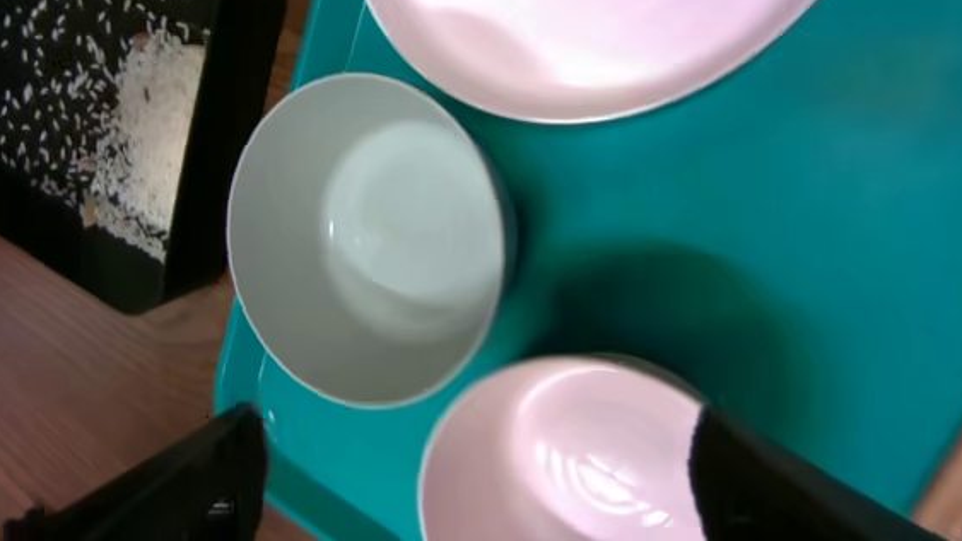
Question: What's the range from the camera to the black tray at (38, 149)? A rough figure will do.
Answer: ~344 millimetres.

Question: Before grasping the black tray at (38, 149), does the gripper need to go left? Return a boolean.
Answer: True

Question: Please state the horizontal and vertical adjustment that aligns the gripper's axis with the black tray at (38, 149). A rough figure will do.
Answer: 276 millimetres left; 25 millimetres down.

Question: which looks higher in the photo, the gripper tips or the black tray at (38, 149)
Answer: The black tray at (38, 149).

